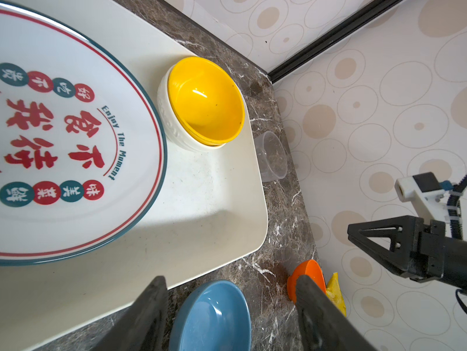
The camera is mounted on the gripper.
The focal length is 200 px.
With the gripper as reference, the blue bowl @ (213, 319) sits to the left.
The gripper is lined up with the plate @ (61, 152) once it moves 5.9 inches left and 1.0 inches up.
To be level with the blue bowl, the gripper must still advance 3.8 inches.
Counting only the direction the gripper points, the plate @ (61, 152) is ahead of the jaw tips by 4.2 inches.
